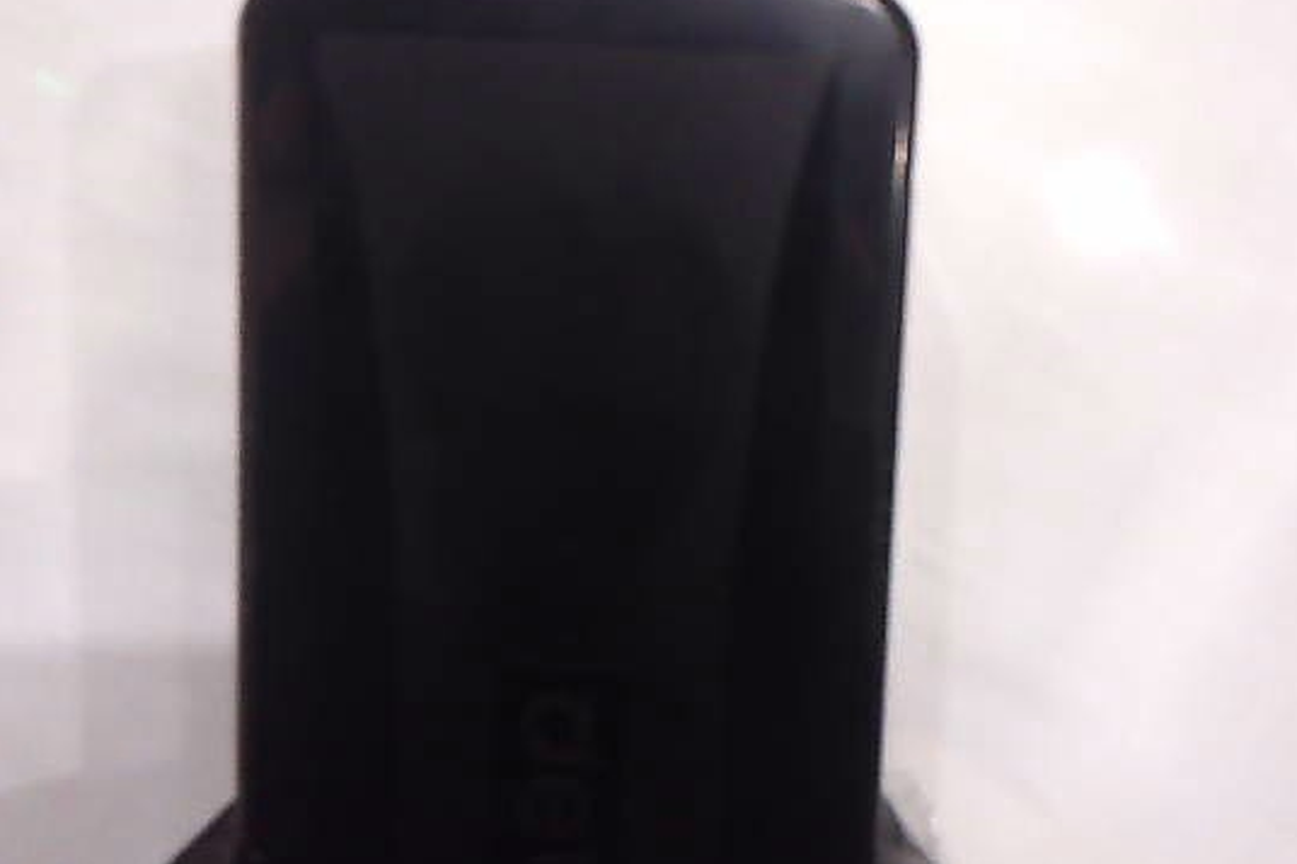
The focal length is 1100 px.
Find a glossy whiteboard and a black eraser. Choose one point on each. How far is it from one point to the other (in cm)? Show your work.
Glossy whiteboard: at (1165, 400), depth: about 11.7 cm
Black eraser: at (572, 444), depth: about 8.5 cm
Offset in the image plane: about 6.0 cm
Depth offset = 11.7 - 8.5 = 3.2 cm
Straight-line distance = sqrt(offset in the image plane^2 + depth offset^2) = sqrt(6.0^2 + 3.2^2) = 6.8 cm
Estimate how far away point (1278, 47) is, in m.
0.11
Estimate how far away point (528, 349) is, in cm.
8.4
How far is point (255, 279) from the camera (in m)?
0.08
